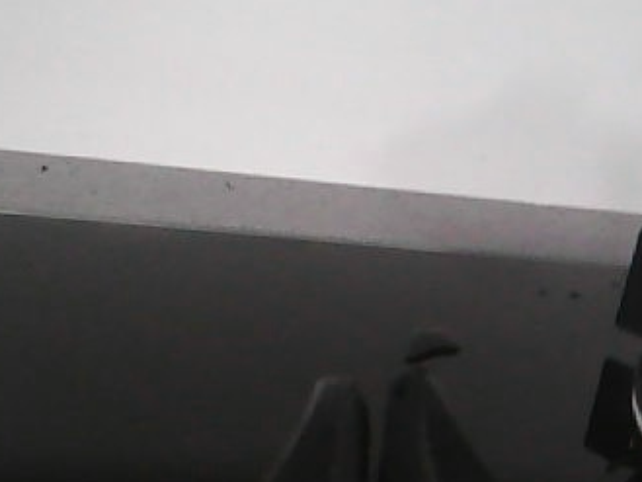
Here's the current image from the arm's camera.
**Question:** Can you see whether point (432, 151) or point (641, 438) is farther from the camera?
A: point (432, 151)
B: point (641, 438)
**Answer:** A

**Question:** Guess how far point (227, 112) is from the lens.
A: 0.566 m
B: 0.258 m
**Answer:** A

**Question:** Say the depth of point (397, 41).
A: 0.556 m
B: 0.953 m
C: 1.633 m
**Answer:** A

**Question:** From where this photo was taken, how far away is point (256, 61)?
A: 0.279 m
B: 0.140 m
C: 0.554 m
**Answer:** C

**Question:** Please verify whether the lens is less than 0.9 m from point (219, 32).
A: Yes
B: No
**Answer:** A

**Question:** What's the depth of point (428, 32) in this frame?
A: 0.554 m
B: 0.874 m
**Answer:** A

